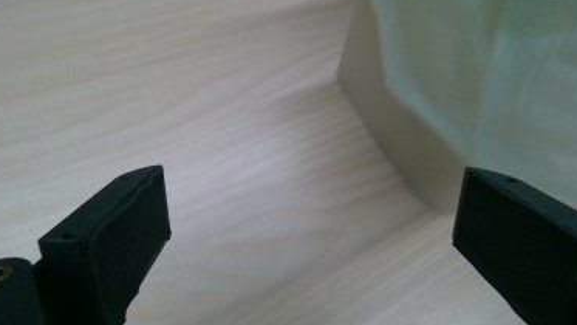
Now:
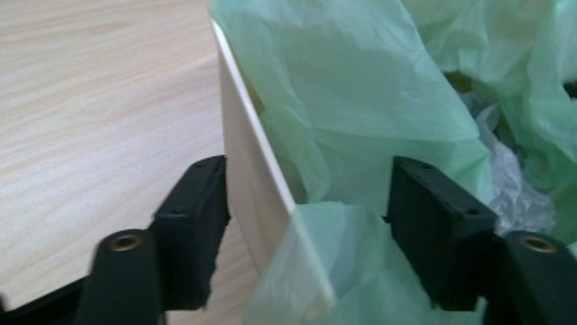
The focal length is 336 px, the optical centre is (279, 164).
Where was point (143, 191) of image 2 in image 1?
[272, 78]
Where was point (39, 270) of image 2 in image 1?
[194, 125]
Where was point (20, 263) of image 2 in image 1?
[179, 120]
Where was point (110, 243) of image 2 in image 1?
on the gripper
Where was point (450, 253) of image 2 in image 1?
on the gripper
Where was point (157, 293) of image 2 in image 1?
on the gripper
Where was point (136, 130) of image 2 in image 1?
[262, 39]
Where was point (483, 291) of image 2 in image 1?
on the gripper
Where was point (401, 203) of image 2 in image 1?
on the gripper
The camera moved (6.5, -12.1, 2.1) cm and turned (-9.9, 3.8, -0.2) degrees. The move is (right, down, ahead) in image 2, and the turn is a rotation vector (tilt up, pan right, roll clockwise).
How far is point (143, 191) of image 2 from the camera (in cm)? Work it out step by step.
In image 1: (272, 78)
Lens distortion: small
Without the rotation = (272, 78) rotated by (9.9, -3.8, 0.2) degrees = (249, 12)
Parallax in y = 12 - 191 = -179 px
Pixels from centre = 12 - 164 = -152 px
Depth = (focal length * move down - pixels from centre * move ahead) / parallax = (336 * (-12.1) - (-152) * 2.1) / (-179) = (-4065.6 - (-319.2)) / (-179) = -3746.4 / (-179) = 20.9 cm
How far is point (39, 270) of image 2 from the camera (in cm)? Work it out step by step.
In image 1: (194, 125)
Lens distortion: small
Without the rotation = (194, 125) rotated by (9.9, -3.8, 0.2) degrees = (166, 63)
Parallax in y = 63 - 270 = -207 px
Pixels from centre = 63 - 164 = -101 px
Depth = (focal length * move down - pixels from centre * move ahead) / parallax = (336 * (-12.1) - (-101) * 2.1) / (-207) = (-4065.6 - (-212.1)) / (-207) = -3853.5 / (-207) = 18.6 cm
